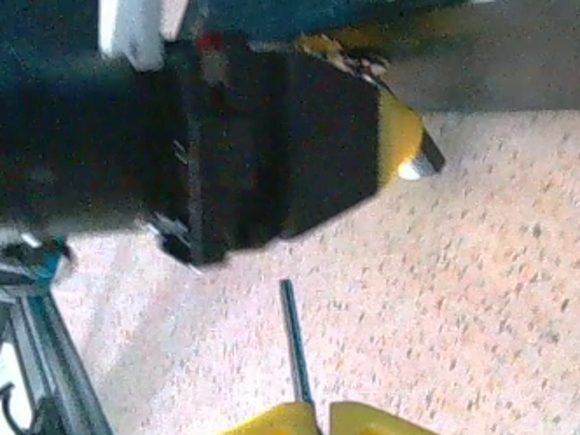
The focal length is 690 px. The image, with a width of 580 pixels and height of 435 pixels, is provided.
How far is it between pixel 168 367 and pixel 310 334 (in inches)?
5.97

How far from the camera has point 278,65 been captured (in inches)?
7.92

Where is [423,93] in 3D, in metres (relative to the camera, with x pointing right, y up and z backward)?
(0.054, 0.050, -0.273)

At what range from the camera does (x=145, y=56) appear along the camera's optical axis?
0.20m

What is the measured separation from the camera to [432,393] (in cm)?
26.9

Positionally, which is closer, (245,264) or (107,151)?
(107,151)

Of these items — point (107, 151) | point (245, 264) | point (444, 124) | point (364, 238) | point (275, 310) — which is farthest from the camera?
point (245, 264)

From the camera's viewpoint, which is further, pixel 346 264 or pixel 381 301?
pixel 346 264

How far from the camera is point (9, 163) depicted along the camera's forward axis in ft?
0.59

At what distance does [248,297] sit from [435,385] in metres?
0.15

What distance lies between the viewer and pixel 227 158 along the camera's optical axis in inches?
7.30

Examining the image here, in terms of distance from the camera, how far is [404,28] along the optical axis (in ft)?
0.68

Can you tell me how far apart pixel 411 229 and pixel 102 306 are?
36.4 centimetres

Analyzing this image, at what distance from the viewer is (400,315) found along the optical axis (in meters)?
0.29

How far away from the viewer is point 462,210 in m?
0.28

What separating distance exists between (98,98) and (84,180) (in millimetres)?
23

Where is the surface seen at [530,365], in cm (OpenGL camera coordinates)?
(8.3, -5.1, -23.6)

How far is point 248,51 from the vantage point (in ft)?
0.63

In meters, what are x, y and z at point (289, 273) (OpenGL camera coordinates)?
(0.000, -0.030, -0.369)

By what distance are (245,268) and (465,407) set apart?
184 millimetres

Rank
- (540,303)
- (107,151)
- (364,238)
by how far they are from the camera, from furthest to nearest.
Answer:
(364,238), (540,303), (107,151)

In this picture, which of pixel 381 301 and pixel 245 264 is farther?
pixel 245 264

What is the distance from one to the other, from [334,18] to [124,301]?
374 mm
